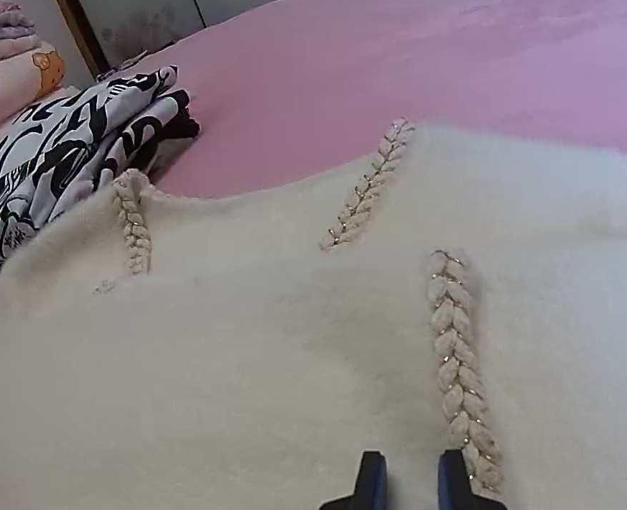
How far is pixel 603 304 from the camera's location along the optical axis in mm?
126

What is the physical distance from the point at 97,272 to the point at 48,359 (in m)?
0.070

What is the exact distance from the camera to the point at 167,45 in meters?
1.976

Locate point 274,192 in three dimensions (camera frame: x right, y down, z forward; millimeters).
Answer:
(-23, -37, 253)

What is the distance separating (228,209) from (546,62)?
0.896 ft

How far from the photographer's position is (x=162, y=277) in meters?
0.213

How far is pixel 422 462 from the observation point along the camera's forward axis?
11.2 cm

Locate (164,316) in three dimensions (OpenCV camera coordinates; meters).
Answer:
(-0.069, 0.025, 0.192)

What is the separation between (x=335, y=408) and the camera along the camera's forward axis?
13.4 centimetres

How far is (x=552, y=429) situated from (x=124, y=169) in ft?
1.193

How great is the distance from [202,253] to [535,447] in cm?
18.9

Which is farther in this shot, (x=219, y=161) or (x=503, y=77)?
(x=219, y=161)

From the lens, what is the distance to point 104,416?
16.5cm

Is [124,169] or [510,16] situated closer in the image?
[124,169]

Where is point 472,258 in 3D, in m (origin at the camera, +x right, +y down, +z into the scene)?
(0.061, 0.000, 0.163)

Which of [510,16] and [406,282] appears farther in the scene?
[510,16]

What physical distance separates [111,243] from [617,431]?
0.948 ft

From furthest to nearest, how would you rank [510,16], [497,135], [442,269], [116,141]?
[510,16]
[116,141]
[497,135]
[442,269]

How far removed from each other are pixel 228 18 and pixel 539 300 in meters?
2.171

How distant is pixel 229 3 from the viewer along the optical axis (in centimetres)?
183.4

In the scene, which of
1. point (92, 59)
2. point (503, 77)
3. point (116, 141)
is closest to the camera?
point (503, 77)

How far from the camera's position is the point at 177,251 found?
0.251 m

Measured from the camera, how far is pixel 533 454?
0.335ft
